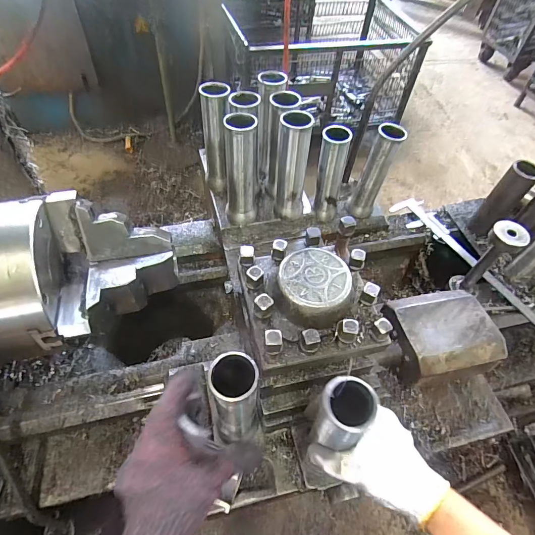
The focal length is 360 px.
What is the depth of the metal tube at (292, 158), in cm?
61.3
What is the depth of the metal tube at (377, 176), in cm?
71.4
